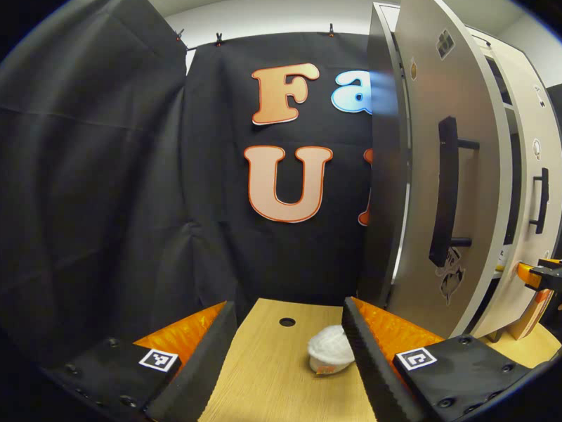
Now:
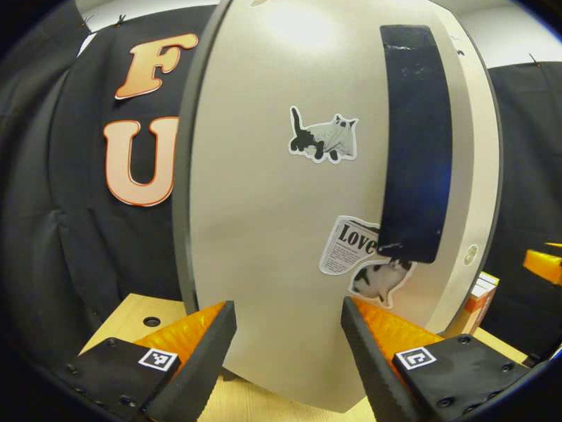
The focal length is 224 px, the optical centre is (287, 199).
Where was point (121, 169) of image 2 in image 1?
[266, 189]
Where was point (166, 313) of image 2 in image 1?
[300, 315]
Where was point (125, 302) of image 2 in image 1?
[256, 305]
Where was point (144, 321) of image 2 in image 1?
[280, 321]
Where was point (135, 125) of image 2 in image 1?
[280, 151]
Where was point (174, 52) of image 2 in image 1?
[300, 82]
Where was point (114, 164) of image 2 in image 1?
[258, 184]
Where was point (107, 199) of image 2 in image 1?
[246, 215]
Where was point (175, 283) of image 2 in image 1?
[305, 289]
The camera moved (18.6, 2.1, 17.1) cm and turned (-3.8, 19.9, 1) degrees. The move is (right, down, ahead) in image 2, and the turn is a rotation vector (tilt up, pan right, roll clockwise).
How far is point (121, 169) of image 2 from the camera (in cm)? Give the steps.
Same point in image 1: (266, 189)
Lens distortion: too large to triangulate
Estimated depth ≈ 58.9 cm
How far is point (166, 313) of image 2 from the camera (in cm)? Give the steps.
Same point in image 1: (300, 315)
Lens distortion: too large to triangulate
Estimated depth ≈ 56.2 cm
